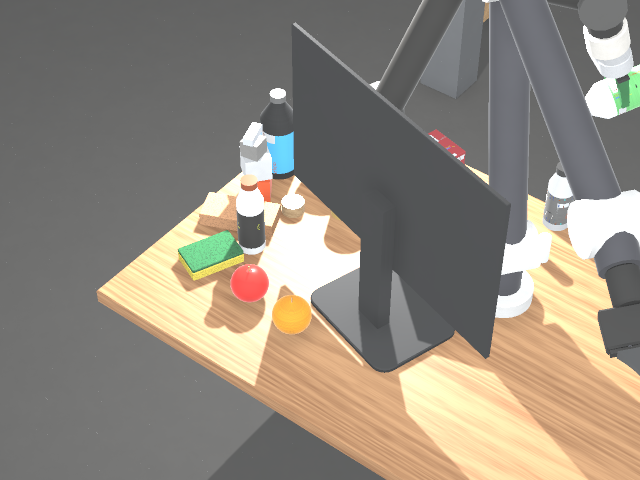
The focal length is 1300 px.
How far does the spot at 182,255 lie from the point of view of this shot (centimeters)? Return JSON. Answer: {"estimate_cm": 230}
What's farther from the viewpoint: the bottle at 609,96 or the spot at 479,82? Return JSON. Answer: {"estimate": "spot at 479,82"}
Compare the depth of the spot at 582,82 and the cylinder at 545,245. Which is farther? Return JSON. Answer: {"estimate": "spot at 582,82"}
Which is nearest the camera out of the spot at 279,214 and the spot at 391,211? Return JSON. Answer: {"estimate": "spot at 391,211"}
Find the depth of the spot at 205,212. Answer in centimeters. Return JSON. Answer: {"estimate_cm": 238}
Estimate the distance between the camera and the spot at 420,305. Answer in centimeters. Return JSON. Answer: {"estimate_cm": 224}
